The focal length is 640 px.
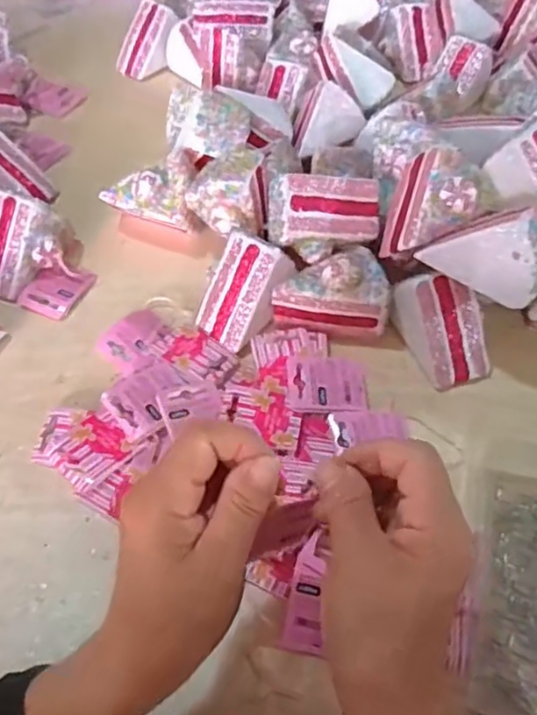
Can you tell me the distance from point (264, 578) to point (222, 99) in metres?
0.411

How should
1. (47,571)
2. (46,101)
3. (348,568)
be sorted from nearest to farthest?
1. (348,568)
2. (47,571)
3. (46,101)

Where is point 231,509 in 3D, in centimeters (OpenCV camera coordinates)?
(-1.6, 6.6, 27.4)

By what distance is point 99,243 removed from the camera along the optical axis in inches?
24.15

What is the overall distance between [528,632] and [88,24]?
2.775 ft

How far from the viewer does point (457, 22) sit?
72.9cm

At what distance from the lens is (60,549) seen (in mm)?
425

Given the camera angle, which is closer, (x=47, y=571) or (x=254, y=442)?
(x=254, y=442)

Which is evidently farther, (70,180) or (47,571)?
(70,180)

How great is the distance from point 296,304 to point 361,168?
0.506 feet

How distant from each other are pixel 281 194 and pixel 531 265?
187mm

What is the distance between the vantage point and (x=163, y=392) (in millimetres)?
475

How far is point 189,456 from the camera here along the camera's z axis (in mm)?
268

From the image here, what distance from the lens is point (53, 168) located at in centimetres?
66.0

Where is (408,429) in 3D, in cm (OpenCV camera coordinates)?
(10.3, 5.3, 46.7)

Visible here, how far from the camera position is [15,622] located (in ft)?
1.305

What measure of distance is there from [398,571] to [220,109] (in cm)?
45.0

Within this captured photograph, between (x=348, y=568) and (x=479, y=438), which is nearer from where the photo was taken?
(x=348, y=568)

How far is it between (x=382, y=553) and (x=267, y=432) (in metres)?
0.210

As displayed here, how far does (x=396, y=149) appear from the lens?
0.540m

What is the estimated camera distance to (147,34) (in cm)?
74.2

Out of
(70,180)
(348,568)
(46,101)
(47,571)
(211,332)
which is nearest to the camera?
(348,568)

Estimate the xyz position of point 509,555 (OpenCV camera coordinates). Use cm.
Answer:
(15.6, 12.9, 41.2)
